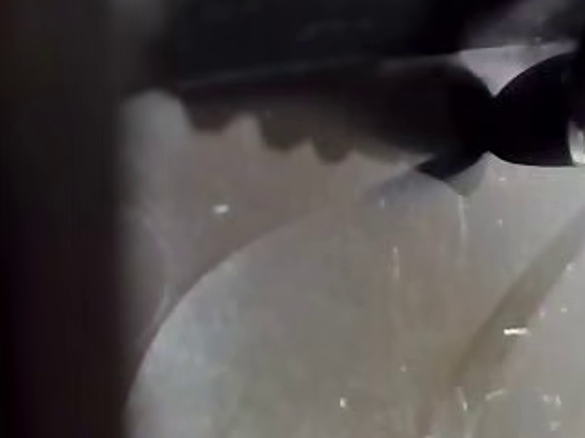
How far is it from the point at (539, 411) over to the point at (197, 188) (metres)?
~0.082 metres
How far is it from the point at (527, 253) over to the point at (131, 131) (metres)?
~0.081 metres
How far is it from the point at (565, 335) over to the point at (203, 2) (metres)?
~0.109 metres
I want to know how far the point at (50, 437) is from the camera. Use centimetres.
~11.0 centimetres
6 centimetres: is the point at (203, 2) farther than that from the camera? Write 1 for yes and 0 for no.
1
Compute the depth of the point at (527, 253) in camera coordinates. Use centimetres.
~11.3 centimetres
